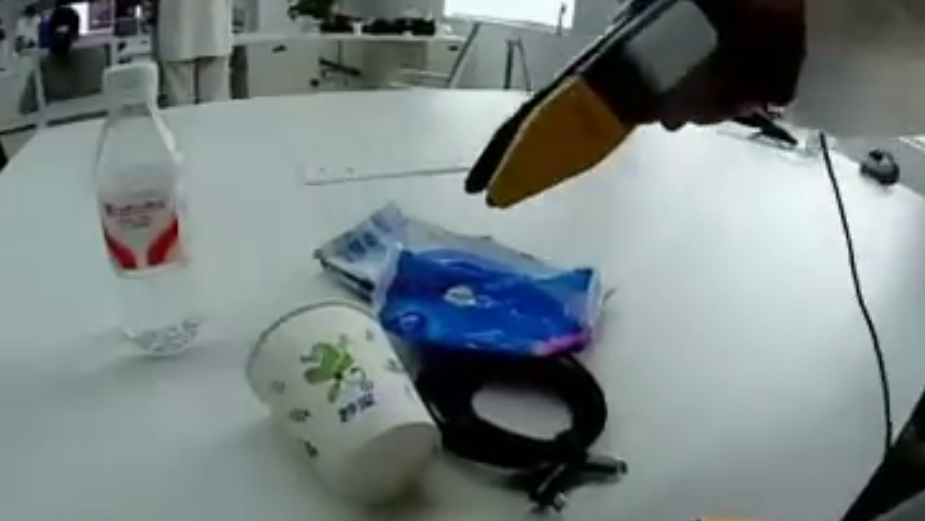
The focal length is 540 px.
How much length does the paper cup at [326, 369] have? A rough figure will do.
~4 inches
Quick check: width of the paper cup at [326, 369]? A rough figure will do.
~2 inches
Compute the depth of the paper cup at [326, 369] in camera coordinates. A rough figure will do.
~9 inches
